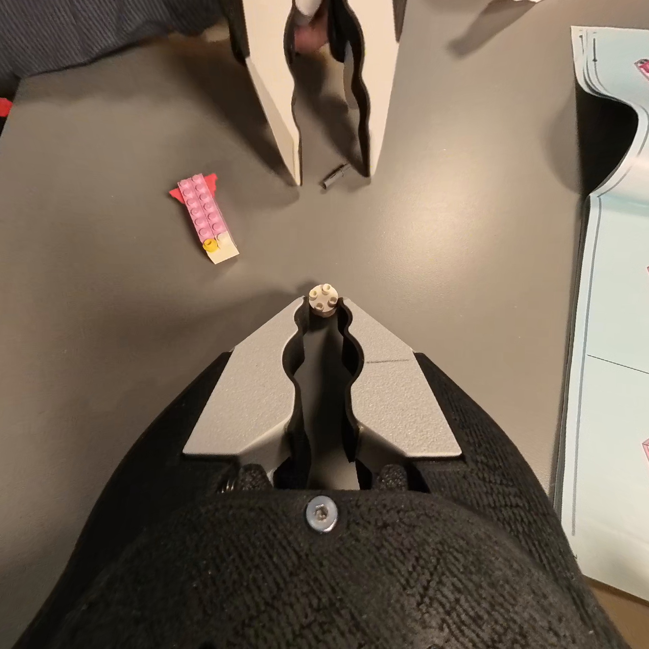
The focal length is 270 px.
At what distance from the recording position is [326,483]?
0.420 ft

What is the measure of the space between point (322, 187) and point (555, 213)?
145 mm

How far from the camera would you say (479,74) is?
0.677ft

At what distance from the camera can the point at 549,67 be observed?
0.205 metres

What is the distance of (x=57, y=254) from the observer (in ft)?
0.577

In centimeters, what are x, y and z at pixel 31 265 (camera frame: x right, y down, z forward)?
(-18.7, -3.8, 17.4)

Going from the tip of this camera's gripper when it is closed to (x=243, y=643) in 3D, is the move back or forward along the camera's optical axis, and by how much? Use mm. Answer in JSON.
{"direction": "back", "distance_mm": 116}

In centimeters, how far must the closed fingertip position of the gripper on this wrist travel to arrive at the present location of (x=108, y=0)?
28.0

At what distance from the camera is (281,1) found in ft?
0.440

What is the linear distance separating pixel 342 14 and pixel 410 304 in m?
0.159

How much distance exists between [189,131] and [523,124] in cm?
24.0

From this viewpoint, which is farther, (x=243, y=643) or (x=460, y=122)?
(x=460, y=122)

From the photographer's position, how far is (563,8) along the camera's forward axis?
225mm

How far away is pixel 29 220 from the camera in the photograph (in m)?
0.185

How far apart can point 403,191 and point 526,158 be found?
0.279 feet

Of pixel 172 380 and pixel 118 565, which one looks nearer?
pixel 118 565

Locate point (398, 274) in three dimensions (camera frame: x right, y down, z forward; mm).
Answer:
(43, -29, 159)

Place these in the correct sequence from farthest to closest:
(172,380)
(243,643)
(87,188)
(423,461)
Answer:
1. (87,188)
2. (172,380)
3. (423,461)
4. (243,643)

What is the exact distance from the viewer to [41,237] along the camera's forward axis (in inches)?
7.11

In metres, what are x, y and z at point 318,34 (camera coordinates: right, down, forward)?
(-0.004, -0.196, 0.184)

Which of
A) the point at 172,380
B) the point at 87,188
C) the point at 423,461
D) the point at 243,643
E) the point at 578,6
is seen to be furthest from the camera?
the point at 578,6

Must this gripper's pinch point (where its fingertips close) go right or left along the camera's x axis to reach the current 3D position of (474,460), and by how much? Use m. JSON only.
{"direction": "right", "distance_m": 0.035}

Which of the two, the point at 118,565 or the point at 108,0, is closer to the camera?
the point at 118,565

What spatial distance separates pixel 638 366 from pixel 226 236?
0.733ft

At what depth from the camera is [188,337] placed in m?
0.154

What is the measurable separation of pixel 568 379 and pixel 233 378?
159 millimetres

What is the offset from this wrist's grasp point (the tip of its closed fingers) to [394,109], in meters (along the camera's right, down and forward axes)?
(0.052, -0.145, 0.047)
